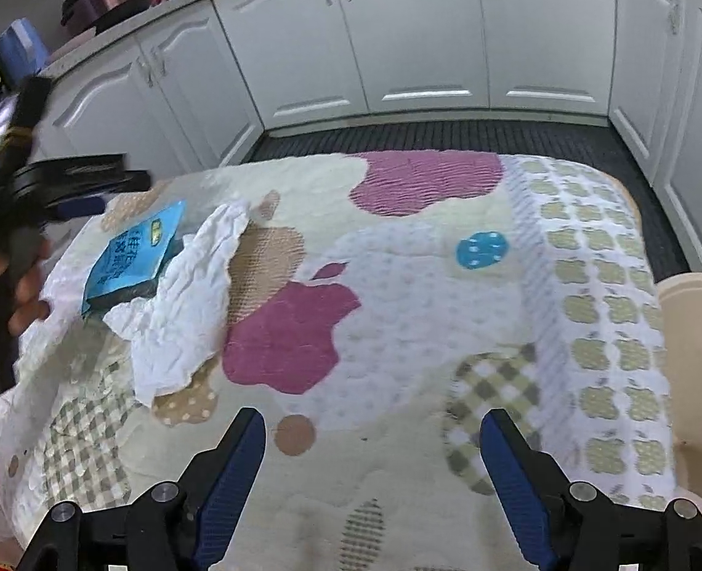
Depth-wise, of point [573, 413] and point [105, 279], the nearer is point [573, 413].
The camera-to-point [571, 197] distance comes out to 220 millimeters.
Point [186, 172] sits 1074 millimeters from the camera.
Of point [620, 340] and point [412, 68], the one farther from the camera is point [412, 68].
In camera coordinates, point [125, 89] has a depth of 789 millimeters.
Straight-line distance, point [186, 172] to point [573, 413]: 1191 millimeters.
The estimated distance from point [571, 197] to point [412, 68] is 1202 millimeters.
